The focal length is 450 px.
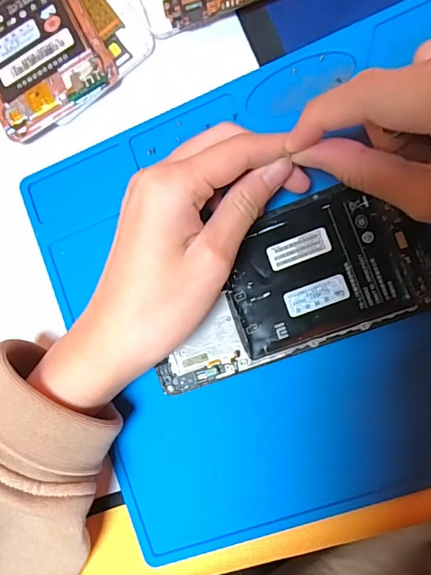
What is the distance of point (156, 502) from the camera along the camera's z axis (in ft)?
0.75

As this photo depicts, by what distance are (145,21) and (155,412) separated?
0.702ft

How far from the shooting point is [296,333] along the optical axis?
0.748 feet

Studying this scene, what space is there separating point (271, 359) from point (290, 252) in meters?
0.06

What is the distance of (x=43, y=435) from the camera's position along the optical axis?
0.590 ft

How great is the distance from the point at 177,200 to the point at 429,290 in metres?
0.13

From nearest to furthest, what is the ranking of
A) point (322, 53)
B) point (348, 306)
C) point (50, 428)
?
point (50, 428)
point (348, 306)
point (322, 53)

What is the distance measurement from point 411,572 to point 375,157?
31.7cm

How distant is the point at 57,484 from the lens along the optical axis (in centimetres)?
18.3

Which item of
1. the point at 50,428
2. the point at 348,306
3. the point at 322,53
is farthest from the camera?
the point at 322,53

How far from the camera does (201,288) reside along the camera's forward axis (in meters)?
0.19

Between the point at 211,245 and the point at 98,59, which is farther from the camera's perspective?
the point at 98,59

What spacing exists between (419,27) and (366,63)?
1.16 inches

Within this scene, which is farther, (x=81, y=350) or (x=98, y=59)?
(x=98, y=59)

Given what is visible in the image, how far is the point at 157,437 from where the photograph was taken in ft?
0.76

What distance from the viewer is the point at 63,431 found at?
0.598 feet

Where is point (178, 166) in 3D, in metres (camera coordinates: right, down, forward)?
(-0.015, -0.047, 0.186)

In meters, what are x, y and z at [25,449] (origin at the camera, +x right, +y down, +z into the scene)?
(-0.081, 0.070, 0.179)

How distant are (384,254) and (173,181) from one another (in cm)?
11.3

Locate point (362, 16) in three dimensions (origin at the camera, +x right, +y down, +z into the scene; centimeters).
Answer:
(7.4, -13.6, 25.5)

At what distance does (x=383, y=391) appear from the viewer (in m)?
0.23

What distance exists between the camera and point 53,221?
0.26 m

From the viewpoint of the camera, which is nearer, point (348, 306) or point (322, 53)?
point (348, 306)
